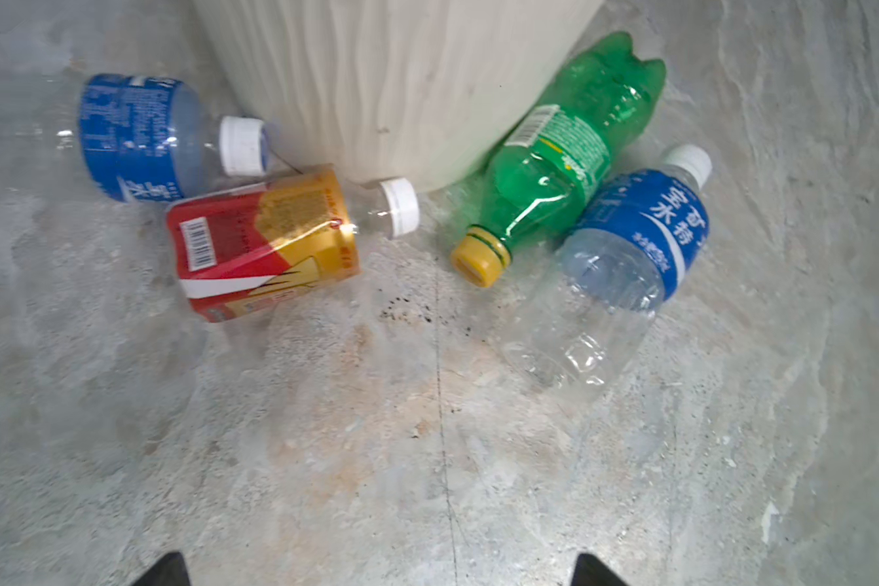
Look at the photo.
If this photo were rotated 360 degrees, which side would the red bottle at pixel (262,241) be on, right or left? Left.
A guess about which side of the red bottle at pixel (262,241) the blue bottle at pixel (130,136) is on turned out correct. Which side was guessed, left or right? Left.
